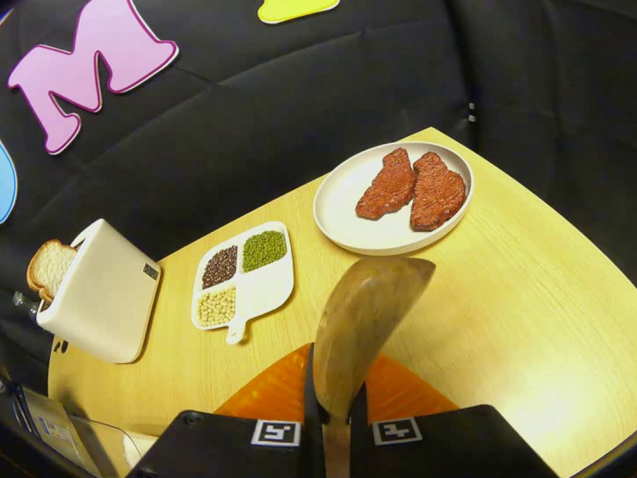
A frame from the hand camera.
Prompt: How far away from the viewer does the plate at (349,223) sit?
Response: Roughly 0.327 m

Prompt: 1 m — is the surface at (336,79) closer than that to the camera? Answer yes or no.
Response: Yes

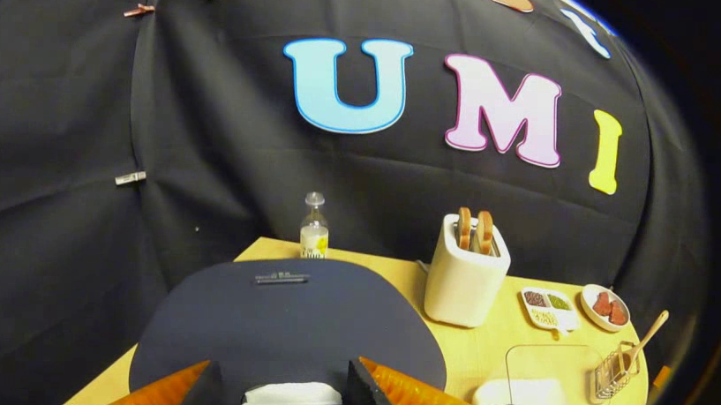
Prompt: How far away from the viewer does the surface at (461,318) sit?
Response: Roughly 0.450 m

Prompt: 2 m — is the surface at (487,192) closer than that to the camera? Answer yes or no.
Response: Yes

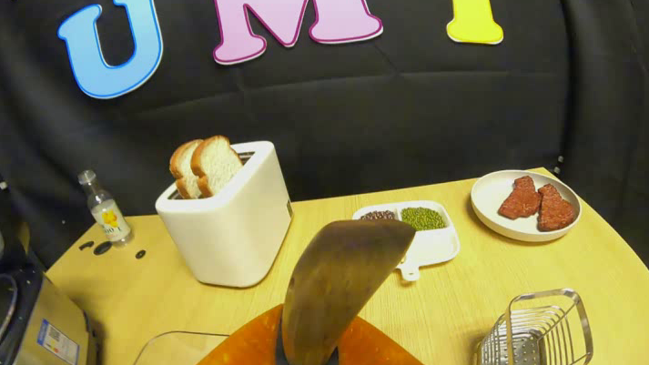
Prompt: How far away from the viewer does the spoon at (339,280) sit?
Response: Roughly 0.085 m

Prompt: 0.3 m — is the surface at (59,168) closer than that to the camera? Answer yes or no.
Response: No

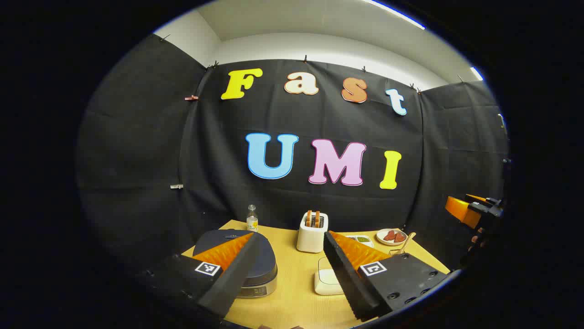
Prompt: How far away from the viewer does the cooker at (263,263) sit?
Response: Roughly 0.303 m

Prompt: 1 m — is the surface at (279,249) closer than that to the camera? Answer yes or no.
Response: Yes

